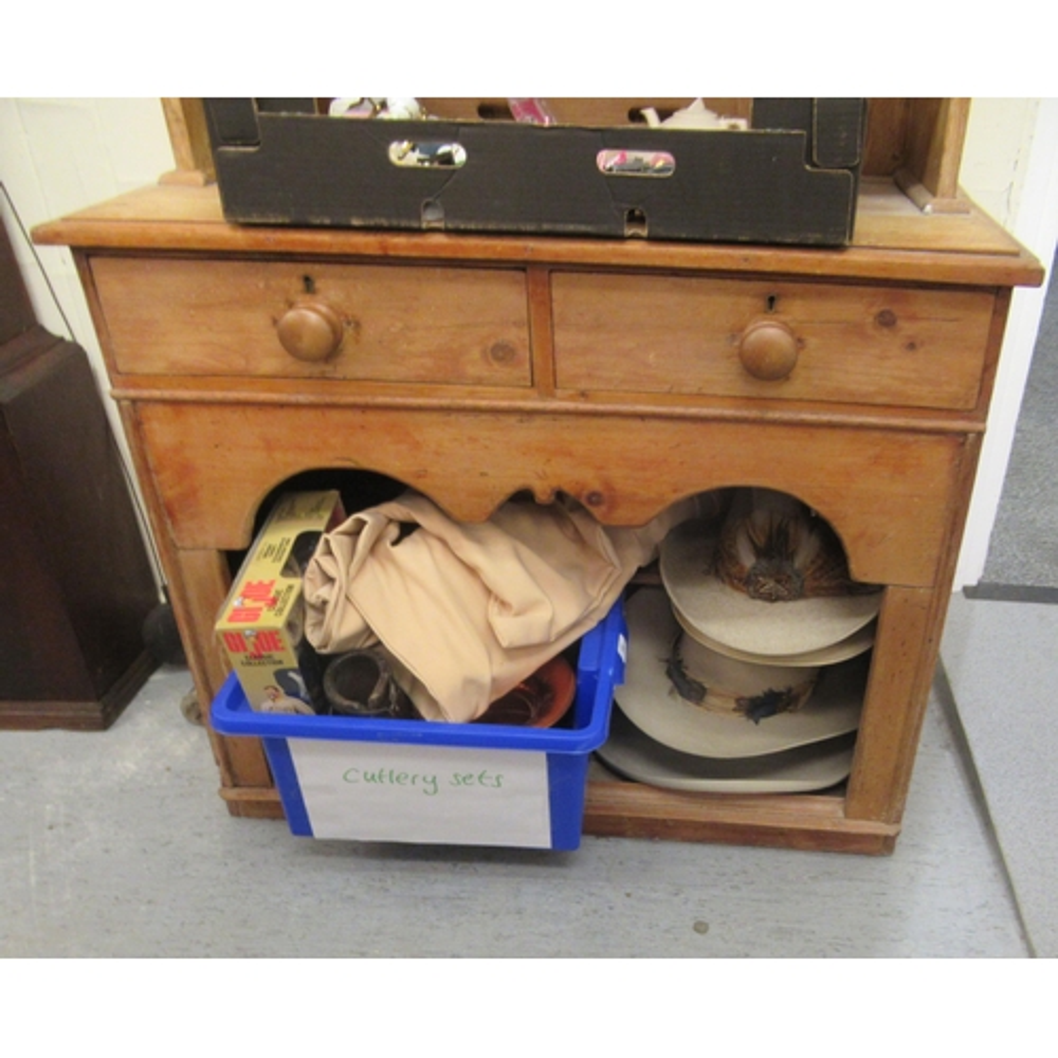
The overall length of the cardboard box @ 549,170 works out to 1.8 feet.
